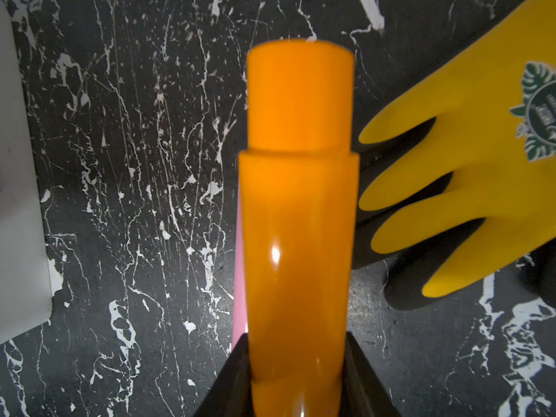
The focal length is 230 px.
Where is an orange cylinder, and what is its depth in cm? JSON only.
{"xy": [297, 164], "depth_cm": 5.8}
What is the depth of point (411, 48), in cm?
13.3
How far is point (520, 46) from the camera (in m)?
0.107
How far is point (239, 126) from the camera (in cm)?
16.1
